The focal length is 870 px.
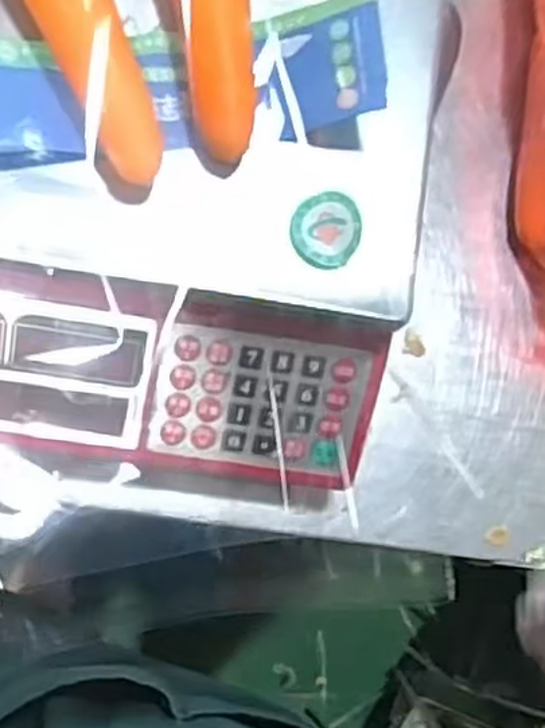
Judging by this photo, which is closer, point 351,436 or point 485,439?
point 351,436

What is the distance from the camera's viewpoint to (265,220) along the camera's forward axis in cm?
47.1

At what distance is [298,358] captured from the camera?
0.500 meters

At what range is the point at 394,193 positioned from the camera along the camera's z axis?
487 millimetres

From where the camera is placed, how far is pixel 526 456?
600 millimetres

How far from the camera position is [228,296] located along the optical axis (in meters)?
0.464

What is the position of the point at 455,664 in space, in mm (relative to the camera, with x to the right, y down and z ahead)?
(269, 449, 1294)

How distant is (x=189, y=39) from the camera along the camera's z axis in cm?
44.3

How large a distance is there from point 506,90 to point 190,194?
29.1 centimetres

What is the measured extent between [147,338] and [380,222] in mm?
137

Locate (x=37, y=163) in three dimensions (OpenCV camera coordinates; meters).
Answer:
(-0.122, -0.102, 0.452)

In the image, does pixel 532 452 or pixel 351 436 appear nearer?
pixel 351 436

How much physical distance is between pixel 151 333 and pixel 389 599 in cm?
95.6

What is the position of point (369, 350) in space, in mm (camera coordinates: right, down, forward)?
(53, -6, 505)

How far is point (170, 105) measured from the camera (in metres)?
0.469

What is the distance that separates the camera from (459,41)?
633mm

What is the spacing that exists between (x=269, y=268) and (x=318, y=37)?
0.120 m

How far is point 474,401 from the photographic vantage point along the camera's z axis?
600mm

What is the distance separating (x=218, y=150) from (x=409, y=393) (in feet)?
0.710

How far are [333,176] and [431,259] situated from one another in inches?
5.81
